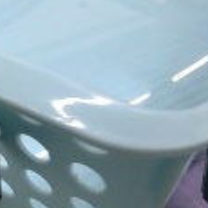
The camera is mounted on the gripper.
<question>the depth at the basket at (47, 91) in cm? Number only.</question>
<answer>7.9</answer>
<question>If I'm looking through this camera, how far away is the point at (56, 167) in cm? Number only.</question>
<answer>9.2</answer>
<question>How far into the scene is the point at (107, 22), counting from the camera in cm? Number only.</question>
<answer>24.6</answer>
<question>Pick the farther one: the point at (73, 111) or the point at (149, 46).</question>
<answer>point at (149, 46)</answer>
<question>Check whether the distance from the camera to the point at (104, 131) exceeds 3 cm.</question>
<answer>Yes</answer>
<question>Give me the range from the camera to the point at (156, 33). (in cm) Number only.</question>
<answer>24.6</answer>
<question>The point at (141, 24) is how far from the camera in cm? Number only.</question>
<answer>25.0</answer>
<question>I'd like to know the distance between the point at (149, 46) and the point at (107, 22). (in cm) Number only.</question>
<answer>3.0</answer>
